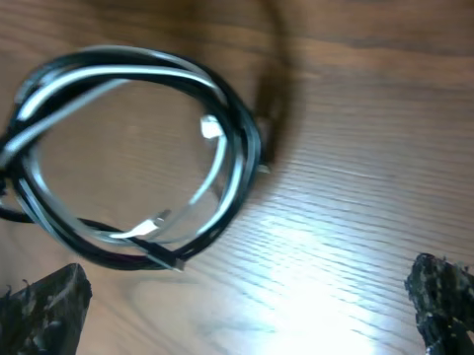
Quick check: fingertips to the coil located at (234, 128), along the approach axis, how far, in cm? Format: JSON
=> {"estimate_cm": 10.0}
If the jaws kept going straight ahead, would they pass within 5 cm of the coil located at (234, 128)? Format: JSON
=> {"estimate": true}
